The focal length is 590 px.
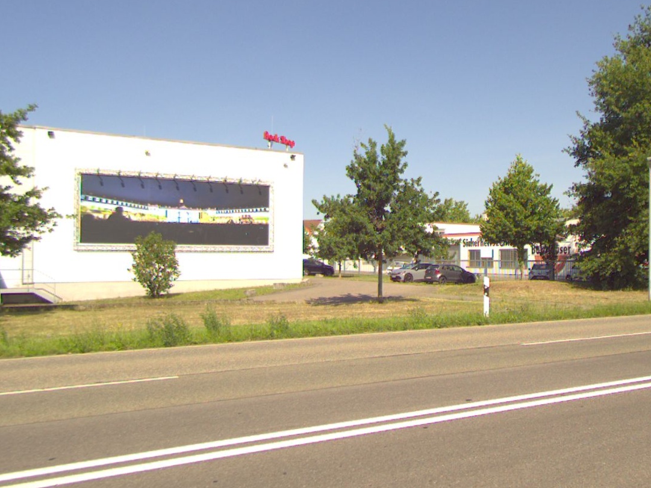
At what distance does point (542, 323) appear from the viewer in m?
12.7

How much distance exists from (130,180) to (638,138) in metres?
29.2

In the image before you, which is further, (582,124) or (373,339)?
(582,124)

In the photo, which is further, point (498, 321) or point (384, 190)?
point (384, 190)

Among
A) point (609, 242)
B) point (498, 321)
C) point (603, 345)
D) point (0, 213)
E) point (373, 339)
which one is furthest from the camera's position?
point (609, 242)

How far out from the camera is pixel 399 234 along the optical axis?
2195 cm

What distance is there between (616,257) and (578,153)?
7805mm

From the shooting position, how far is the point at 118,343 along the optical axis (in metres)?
10.3

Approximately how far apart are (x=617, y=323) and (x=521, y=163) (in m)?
23.9

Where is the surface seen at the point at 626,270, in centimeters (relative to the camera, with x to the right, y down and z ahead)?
(1648, 140, 3145)

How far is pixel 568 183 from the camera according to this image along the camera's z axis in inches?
1368

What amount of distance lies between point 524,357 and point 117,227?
3141 centimetres

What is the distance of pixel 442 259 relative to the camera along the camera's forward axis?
51.6 m

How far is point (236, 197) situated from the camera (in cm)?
3874

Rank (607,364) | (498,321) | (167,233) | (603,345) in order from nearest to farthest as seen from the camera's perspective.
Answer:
1. (607,364)
2. (603,345)
3. (498,321)
4. (167,233)

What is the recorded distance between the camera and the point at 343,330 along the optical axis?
1213cm

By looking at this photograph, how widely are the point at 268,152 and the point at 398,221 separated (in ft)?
63.7

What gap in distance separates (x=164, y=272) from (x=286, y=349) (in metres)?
23.7

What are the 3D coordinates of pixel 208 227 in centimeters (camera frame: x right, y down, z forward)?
(-732, -103, 3789)

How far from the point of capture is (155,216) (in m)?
36.5

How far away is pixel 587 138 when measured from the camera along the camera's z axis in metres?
34.5

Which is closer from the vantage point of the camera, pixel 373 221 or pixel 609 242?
pixel 373 221

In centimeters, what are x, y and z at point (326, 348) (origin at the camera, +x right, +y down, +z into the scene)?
(3, 159, 940)
